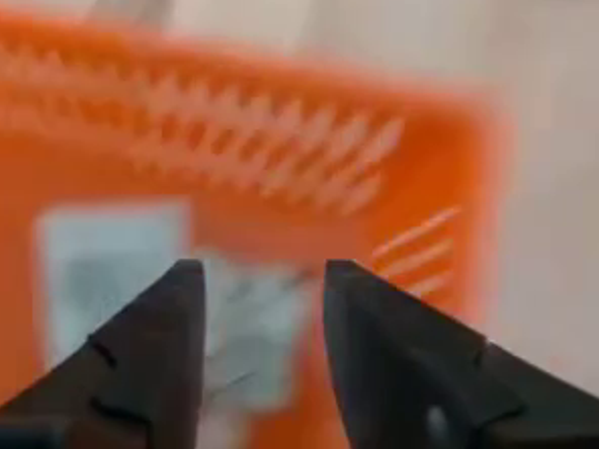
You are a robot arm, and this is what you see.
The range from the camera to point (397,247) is 158 mm.
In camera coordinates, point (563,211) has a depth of 187 mm.
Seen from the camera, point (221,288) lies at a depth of 172 mm.
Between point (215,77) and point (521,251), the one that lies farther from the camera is point (521,251).
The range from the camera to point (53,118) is 166 mm.
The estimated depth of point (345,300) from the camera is 96 mm.
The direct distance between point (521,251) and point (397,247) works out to 43 mm.
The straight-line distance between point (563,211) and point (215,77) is 105 mm.
